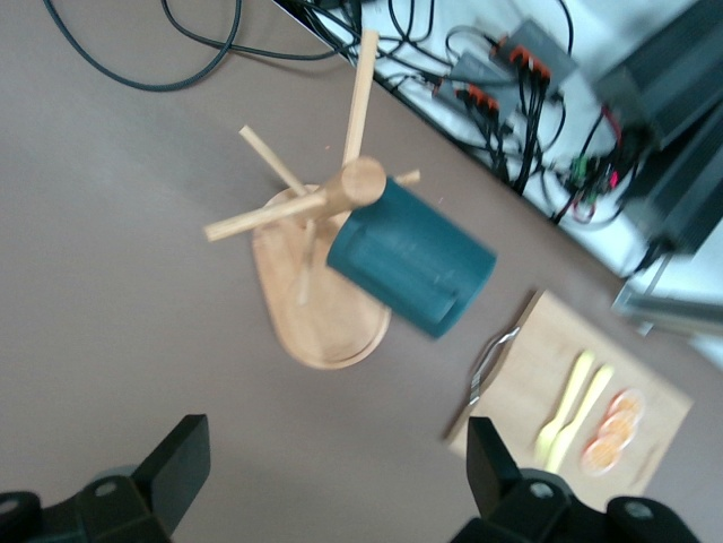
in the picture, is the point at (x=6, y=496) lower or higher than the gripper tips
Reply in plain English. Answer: In the picture, the point at (x=6, y=496) appears lower than the gripper tips.
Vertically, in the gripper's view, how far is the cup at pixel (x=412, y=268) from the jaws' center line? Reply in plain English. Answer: Move 5.7 cm up.
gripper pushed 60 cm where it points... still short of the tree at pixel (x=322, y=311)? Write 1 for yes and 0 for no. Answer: 0
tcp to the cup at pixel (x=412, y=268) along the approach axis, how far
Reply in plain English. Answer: The cup at pixel (x=412, y=268) is 11.7 cm ahead.
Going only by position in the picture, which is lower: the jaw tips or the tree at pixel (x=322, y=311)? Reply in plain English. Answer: The jaw tips are lower in the picture.
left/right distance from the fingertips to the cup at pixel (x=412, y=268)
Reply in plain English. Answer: Probably 4.0 cm to the right.
